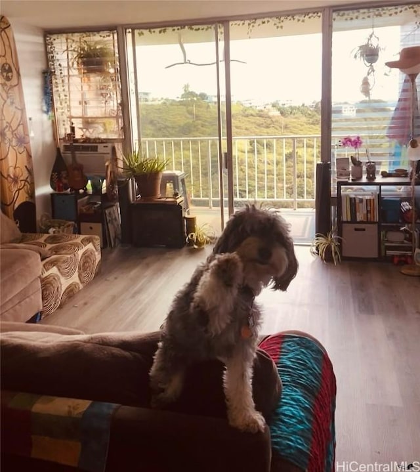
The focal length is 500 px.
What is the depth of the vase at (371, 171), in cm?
445.3
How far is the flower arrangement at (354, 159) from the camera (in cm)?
456.2
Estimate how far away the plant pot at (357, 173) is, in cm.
451.6
